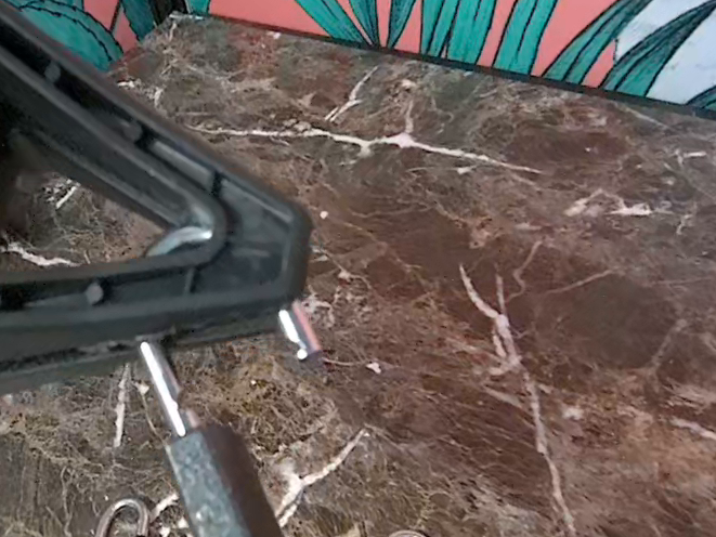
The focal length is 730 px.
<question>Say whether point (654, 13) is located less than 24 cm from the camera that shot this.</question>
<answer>no</answer>
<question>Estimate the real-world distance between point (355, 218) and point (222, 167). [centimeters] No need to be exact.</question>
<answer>40 cm</answer>
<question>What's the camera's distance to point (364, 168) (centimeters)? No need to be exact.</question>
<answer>55 cm</answer>
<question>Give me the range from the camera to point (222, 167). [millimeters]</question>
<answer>114 mm</answer>
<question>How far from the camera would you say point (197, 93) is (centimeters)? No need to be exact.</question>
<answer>67 cm</answer>
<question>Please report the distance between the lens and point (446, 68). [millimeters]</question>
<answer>619 mm</answer>
